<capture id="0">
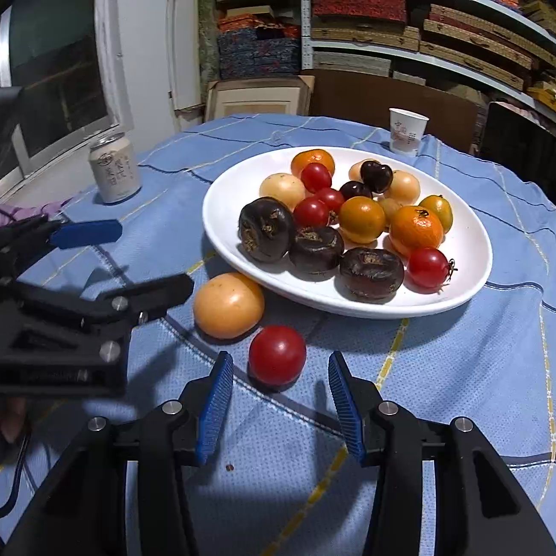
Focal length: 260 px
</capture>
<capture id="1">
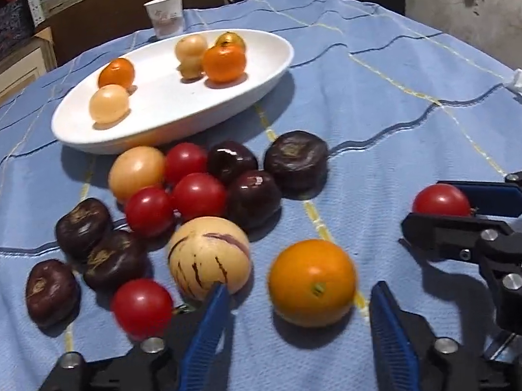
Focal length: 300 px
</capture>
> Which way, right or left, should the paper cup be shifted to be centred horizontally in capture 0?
Left.
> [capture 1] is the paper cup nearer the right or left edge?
Left.
